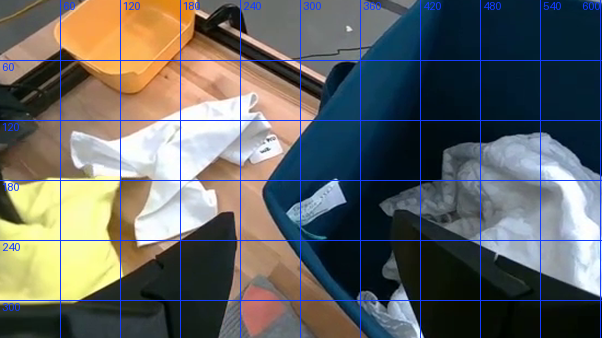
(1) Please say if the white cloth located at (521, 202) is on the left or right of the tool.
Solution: Right.
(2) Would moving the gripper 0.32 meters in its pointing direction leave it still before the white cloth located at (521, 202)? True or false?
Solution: False.
